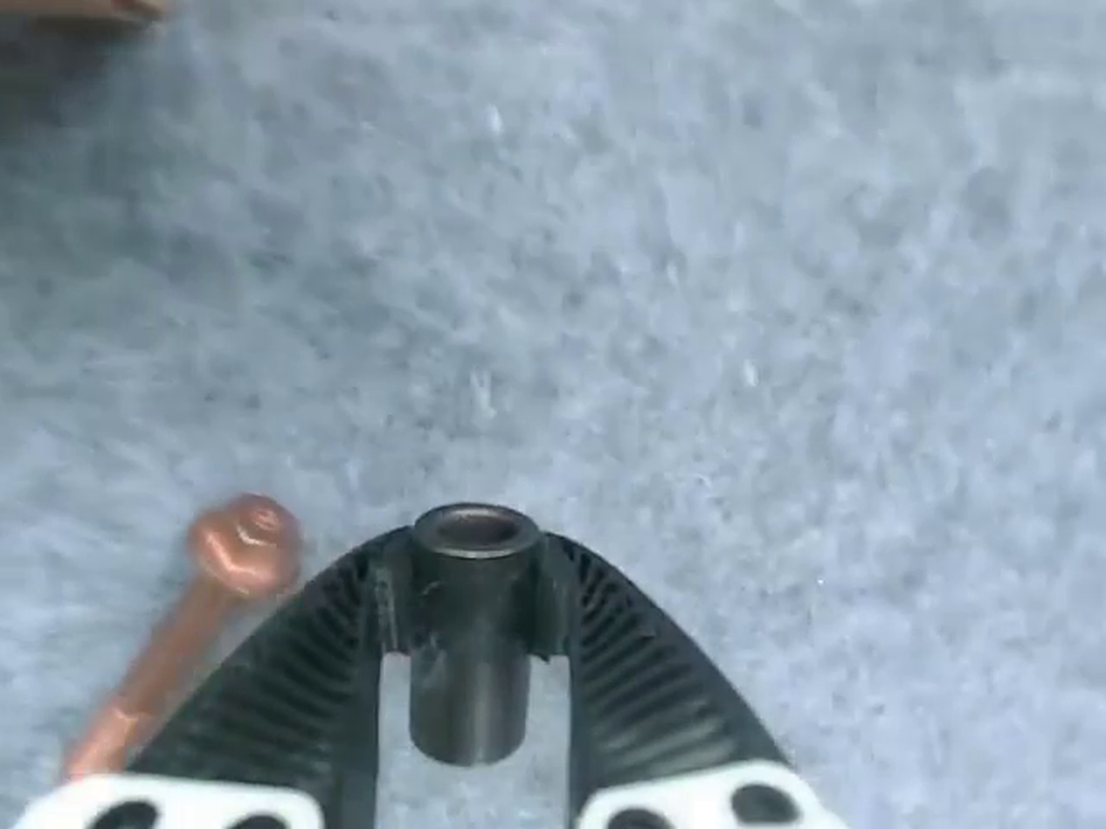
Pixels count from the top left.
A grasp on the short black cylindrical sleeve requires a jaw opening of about 0.018 m.
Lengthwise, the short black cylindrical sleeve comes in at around 0.040 m.
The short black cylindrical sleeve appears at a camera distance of 0.116 m.
